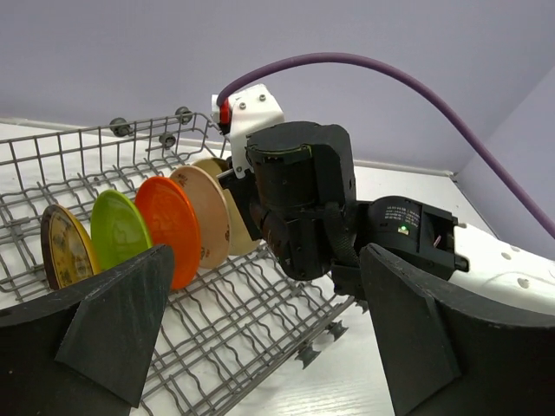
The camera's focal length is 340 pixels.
**Question:** Suppose the photo fades out column by column, beginning on the left. Is the lime green plate at (120,236) gone before the middle of the picture?
**Answer:** yes

**Question:** In normalised coordinates running from -1 at the right edge to +1 at the left edge, is the lime green plate at (120,236)'s horizontal coordinate negative or positive?
**Answer:** positive

**Question:** Pulling the orange plate at (166,210) toward the side edge of the photo it's closest to: right or left?
**Answer:** left

